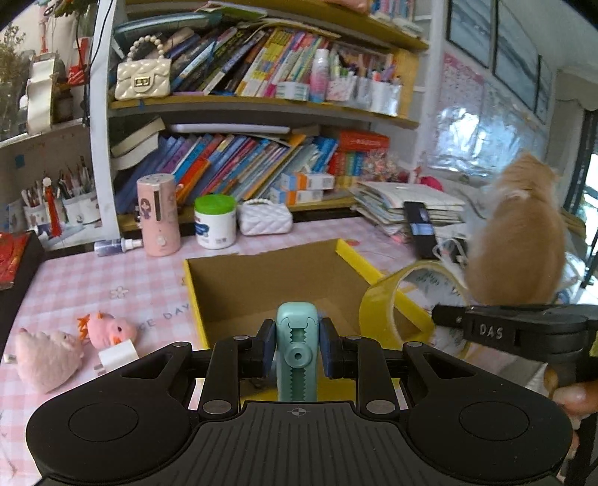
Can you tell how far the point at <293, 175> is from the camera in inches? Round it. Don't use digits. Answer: twenty-nine inches
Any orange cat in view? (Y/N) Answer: Y
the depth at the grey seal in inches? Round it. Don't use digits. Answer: not visible
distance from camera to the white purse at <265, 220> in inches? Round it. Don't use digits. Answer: twenty-five inches
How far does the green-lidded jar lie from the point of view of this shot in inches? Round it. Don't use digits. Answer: twenty-two inches
